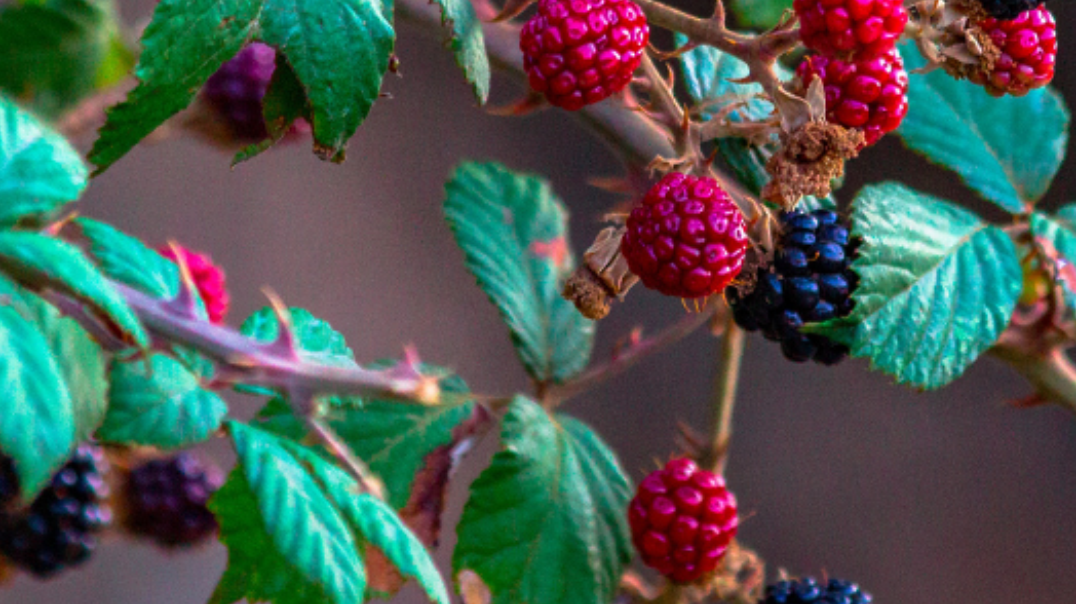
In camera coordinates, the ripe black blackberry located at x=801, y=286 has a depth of 235mm.
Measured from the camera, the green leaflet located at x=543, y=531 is 258mm away.
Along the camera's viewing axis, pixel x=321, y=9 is 220mm out.
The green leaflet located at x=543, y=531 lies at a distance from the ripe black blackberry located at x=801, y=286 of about 51mm.
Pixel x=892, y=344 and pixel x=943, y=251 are 18mm apart.
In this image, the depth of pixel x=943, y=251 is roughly 254mm.
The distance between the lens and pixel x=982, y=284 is 254mm.
